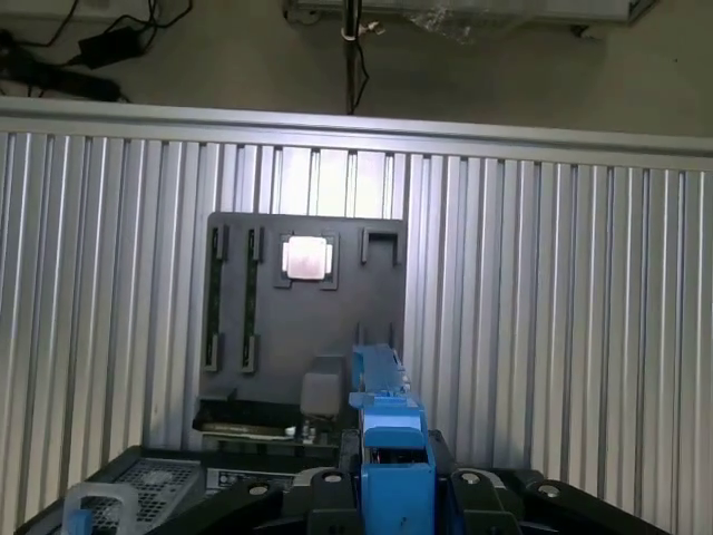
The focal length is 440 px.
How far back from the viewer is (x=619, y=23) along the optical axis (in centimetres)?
127.2

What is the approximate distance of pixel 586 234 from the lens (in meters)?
0.469

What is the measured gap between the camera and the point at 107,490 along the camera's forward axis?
30.8 centimetres

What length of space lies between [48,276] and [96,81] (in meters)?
1.103

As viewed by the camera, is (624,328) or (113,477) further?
(624,328)

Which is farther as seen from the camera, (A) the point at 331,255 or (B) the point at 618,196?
(B) the point at 618,196

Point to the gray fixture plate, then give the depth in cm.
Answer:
(241, 300), 44.6 cm

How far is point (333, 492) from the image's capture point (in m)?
0.092

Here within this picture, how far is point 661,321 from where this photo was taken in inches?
18.34

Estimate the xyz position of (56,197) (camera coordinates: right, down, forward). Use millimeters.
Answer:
(-313, -78, 454)

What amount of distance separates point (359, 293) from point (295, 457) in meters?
0.177

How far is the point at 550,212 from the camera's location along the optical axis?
46.8cm

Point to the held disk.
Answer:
(379, 368)

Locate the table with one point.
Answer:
(557, 311)

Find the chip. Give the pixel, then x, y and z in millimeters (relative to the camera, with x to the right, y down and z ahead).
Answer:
[306,259], at (-49, -13, 437)

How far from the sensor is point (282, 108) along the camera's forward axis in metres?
1.308

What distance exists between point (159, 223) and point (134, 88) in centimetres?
106.8

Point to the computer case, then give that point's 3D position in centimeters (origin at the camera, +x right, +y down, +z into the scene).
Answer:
[146,479], at (-18.9, 18.7, 39.1)

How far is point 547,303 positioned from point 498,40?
1.181 metres

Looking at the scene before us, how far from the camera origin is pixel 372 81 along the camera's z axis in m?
1.320

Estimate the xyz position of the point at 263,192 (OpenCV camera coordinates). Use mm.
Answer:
(-97, -84, 460)

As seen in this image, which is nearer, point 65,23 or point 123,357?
point 123,357
